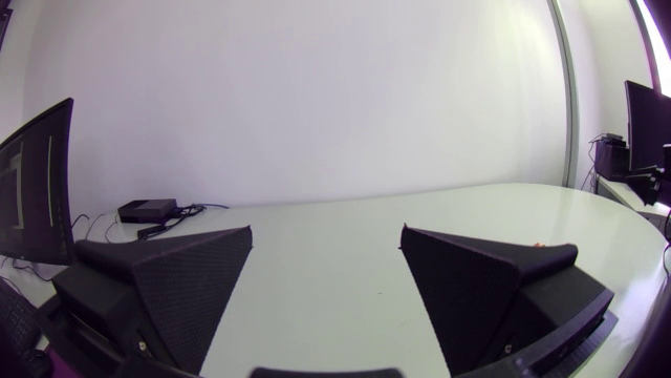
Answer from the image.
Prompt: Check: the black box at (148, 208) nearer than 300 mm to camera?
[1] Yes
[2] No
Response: 2

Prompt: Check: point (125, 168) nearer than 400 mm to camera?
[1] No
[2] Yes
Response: 1

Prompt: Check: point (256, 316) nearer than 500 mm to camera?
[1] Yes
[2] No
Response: 1

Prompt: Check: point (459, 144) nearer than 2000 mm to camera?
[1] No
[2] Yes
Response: 2

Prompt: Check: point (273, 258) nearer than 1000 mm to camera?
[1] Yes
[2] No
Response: 1

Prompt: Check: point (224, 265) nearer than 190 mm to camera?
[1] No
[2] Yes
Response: 2

